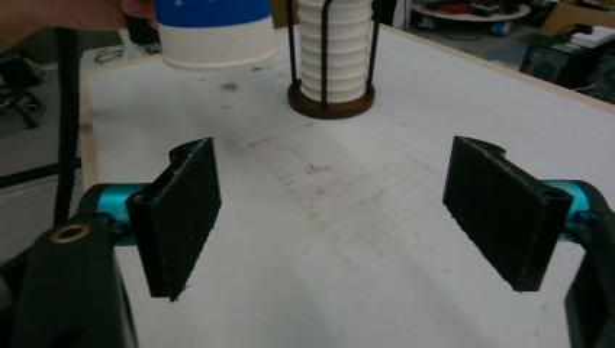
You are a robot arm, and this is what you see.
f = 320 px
(1) how about the round brown holder at (328, 105), is it farther than 20 inches from the camera
Reply YES or NO.
Solution: NO
(2) how about the surface at (244, 105), is it farther than 30 inches from the camera
Reply YES or NO.
Solution: NO
(3) how about the surface at (483, 41), is it farther than 44 inches from the camera
Reply YES or NO.
Solution: YES
